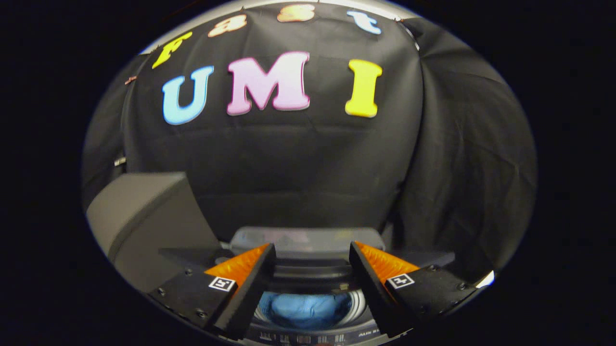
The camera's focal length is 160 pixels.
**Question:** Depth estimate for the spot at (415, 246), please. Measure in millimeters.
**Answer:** approximately 728mm

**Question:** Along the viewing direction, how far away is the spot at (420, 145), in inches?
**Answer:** approximately 26.6in

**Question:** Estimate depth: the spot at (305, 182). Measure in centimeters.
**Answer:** approximately 74.8cm

